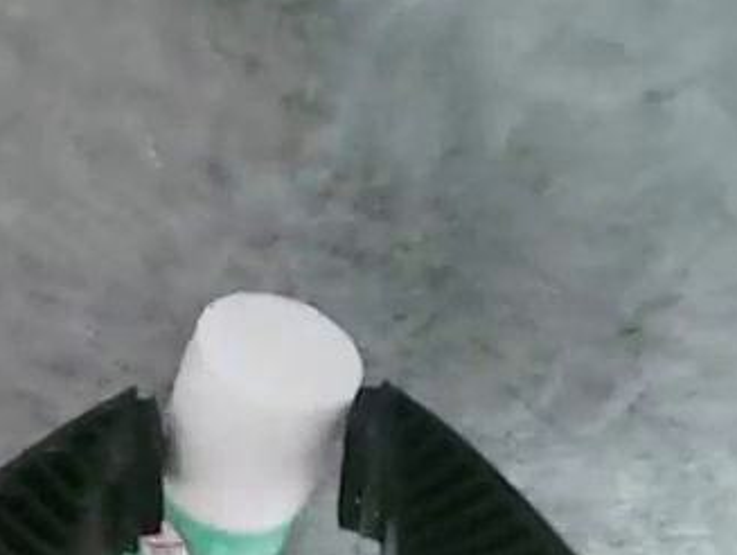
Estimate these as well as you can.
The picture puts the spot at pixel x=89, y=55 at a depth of 10 cm.
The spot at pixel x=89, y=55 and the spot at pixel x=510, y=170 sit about 5 cm from each other.
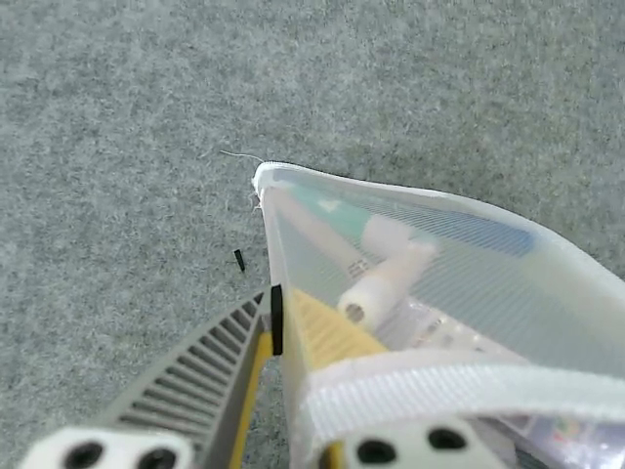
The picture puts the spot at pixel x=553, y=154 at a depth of 29 cm.
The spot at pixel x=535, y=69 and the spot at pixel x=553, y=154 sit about 6 cm from each other.
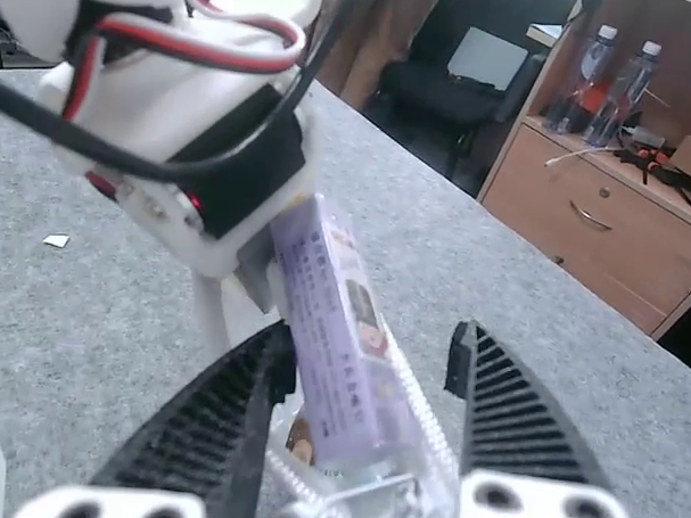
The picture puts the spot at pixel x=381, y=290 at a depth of 41 cm.
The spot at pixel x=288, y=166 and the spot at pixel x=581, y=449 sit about 9 cm from each other.
